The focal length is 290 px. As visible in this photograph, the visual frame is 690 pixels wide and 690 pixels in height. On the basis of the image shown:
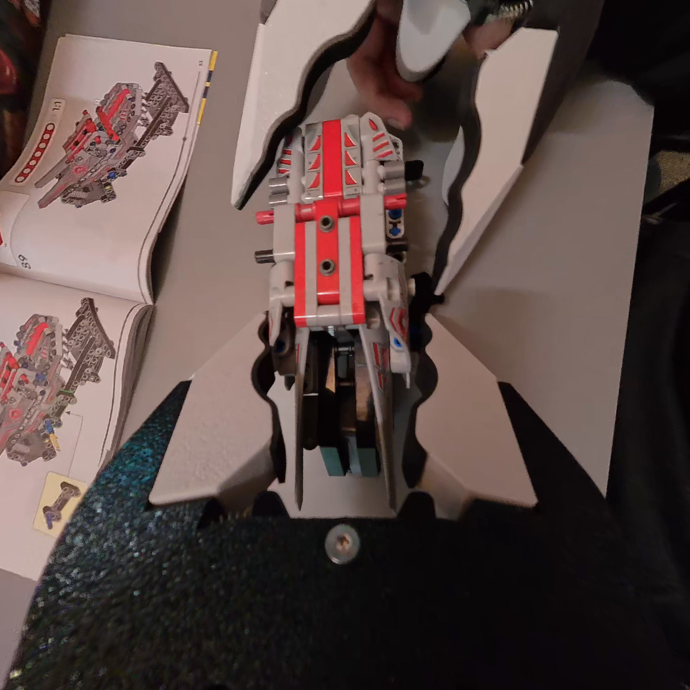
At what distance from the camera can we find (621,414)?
0.591 feet

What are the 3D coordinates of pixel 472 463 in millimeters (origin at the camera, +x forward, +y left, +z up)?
(67, -30, -28)

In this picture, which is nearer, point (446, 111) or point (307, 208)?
point (307, 208)

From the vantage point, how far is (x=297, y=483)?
0.116 metres

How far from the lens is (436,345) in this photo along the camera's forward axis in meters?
0.108

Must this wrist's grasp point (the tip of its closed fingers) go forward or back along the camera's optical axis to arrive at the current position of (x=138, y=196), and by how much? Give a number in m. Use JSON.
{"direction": "forward", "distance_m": 0.050}

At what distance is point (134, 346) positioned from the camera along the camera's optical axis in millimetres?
195

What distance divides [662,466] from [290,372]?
9.05 inches

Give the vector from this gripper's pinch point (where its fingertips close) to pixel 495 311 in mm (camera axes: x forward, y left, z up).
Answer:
(31, -95, 7)

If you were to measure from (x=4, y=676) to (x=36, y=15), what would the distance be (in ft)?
1.539

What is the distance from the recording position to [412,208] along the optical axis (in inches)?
7.59

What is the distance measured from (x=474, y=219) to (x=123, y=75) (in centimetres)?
28.3

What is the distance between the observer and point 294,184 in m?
0.125

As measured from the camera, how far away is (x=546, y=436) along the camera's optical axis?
74mm

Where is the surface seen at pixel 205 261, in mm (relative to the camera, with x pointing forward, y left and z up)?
(203, 98, 58)

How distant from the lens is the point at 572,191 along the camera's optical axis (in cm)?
18.4

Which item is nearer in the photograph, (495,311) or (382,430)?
(382,430)

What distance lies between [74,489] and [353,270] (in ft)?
0.787

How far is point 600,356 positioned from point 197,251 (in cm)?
27.1

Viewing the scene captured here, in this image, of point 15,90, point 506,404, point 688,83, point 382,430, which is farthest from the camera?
point 15,90

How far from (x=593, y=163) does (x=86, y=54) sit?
1.229 ft

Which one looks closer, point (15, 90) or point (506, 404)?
point (506, 404)

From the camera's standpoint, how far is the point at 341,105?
202mm

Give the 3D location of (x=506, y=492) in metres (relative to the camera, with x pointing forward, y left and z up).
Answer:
(0.062, -0.034, -0.031)

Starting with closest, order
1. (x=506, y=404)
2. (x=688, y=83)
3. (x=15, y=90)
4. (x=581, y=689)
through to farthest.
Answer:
(x=581, y=689)
(x=506, y=404)
(x=688, y=83)
(x=15, y=90)

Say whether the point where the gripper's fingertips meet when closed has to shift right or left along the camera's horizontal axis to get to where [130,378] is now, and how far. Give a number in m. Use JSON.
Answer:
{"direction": "left", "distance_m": 0.146}

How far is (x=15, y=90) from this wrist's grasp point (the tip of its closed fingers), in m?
0.304
